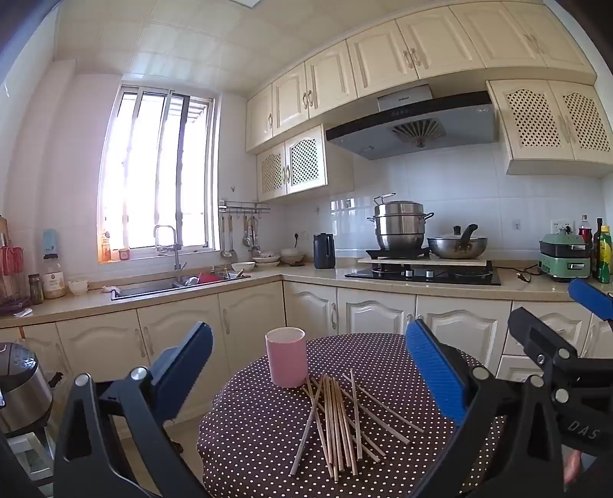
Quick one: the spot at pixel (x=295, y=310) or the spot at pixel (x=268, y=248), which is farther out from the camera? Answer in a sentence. From the camera's viewpoint, the farther of the spot at pixel (x=268, y=248) and the spot at pixel (x=295, y=310) is the spot at pixel (x=268, y=248).
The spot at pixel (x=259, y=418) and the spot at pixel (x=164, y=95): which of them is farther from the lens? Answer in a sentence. Of the spot at pixel (x=259, y=418) and the spot at pixel (x=164, y=95), the one with the larger depth is the spot at pixel (x=164, y=95).
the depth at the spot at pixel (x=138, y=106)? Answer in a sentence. Relative to the camera, the spot at pixel (x=138, y=106) sits at a depth of 4.0 ft.
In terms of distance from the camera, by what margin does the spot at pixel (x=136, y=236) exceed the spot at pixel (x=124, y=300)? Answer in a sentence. With the spot at pixel (x=124, y=300) set to zero depth, the spot at pixel (x=136, y=236) sits at 1.7 ft.
